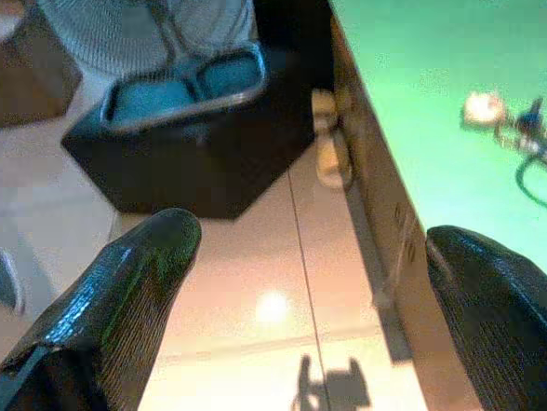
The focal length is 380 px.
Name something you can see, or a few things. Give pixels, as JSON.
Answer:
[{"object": "black rectangular tub", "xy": [192, 131]}]

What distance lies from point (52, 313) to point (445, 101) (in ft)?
1.32

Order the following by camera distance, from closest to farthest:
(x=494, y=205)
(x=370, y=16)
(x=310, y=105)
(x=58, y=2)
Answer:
(x=494, y=205)
(x=370, y=16)
(x=58, y=2)
(x=310, y=105)

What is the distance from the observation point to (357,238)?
871 mm

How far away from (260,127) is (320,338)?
0.47 m

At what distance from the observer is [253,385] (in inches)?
29.11

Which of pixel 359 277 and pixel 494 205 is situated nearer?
pixel 494 205

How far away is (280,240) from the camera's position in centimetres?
89.6

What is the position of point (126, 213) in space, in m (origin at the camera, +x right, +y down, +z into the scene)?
(-0.388, 0.023, 0.991)

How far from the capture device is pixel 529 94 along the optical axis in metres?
0.37

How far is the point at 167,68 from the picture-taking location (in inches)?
33.89

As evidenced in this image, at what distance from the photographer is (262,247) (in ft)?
2.93

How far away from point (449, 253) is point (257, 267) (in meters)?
0.80

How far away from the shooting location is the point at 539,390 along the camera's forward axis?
2.36 inches

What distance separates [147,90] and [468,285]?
884 mm

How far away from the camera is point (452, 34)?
0.45 m

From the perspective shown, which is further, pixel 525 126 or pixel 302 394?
pixel 302 394

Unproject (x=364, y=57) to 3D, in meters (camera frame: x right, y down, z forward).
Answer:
(0.107, -0.174, 0.441)
